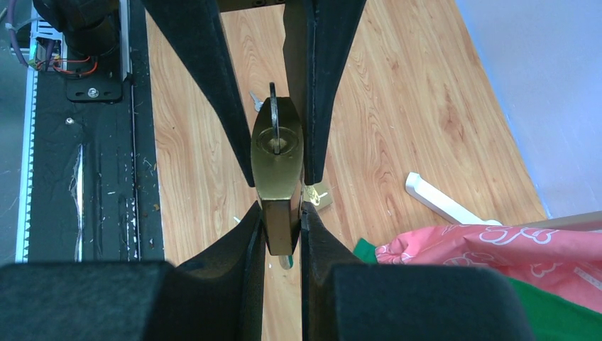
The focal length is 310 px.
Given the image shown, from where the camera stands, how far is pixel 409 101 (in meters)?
0.604

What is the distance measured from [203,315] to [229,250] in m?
0.035

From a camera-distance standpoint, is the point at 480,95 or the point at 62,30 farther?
the point at 480,95

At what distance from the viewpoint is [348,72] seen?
0.587m

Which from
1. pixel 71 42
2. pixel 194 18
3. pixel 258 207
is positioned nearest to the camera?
pixel 194 18

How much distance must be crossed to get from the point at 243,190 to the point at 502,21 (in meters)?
0.659

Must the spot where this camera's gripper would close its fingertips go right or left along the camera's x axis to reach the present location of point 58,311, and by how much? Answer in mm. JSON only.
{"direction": "left", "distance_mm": 18}

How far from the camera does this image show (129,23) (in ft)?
1.642

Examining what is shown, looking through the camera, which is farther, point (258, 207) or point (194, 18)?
point (258, 207)

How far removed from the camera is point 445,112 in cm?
62.1

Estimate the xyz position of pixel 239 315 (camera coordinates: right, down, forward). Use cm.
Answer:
(-1.3, 3.2, 6.6)

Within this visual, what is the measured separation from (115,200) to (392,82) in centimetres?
52.4

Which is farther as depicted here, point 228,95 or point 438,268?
point 228,95

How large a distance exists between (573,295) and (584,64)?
479 millimetres

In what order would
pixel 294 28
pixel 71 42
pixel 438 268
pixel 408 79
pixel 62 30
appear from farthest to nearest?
pixel 408 79, pixel 71 42, pixel 62 30, pixel 294 28, pixel 438 268

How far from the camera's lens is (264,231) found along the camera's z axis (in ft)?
0.352

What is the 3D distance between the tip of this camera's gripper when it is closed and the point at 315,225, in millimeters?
42

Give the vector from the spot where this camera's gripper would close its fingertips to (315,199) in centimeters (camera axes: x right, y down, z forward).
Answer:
(3.3, 2.8, 33.0)

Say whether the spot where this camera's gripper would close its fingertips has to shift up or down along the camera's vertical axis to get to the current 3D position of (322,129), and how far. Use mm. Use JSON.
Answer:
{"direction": "up", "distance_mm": 34}

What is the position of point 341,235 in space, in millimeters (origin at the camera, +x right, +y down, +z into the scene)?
(67, 104, 477)

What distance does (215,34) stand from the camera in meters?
0.084

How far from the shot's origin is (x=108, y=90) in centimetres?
44.5

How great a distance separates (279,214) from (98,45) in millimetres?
480

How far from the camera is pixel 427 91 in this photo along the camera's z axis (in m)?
0.626

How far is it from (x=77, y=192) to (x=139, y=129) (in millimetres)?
117

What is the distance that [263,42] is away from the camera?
1.823ft

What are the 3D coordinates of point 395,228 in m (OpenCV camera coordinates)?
(0.161, 0.099, 0.507)
